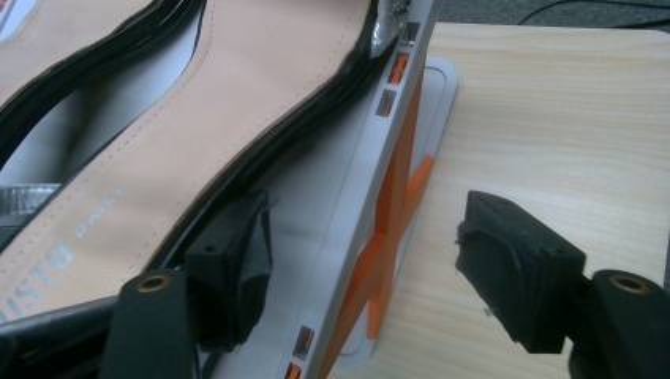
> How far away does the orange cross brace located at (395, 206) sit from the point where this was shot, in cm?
17.3
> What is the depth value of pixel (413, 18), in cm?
11.7
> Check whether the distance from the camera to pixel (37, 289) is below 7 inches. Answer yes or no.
yes
